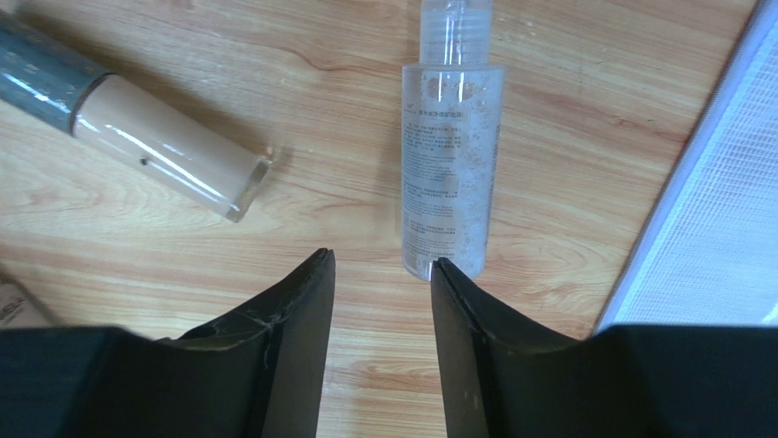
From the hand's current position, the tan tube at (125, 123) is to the left.
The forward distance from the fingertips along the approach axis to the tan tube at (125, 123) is 4.0 cm.
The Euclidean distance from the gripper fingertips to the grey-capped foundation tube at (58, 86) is 13.5 cm.
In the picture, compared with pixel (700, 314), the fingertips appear higher.
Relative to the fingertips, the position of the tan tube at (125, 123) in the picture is higher.
